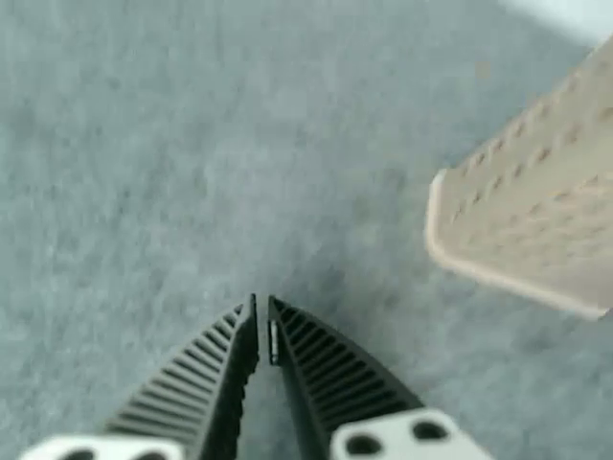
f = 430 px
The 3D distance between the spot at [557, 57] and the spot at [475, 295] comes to 198 mm.
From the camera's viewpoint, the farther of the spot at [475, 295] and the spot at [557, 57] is the spot at [557, 57].
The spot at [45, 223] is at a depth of 224 mm.
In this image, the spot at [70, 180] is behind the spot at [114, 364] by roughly 34 mm.
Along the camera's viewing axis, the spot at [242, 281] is 223 mm out.
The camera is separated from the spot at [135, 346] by 205 mm.
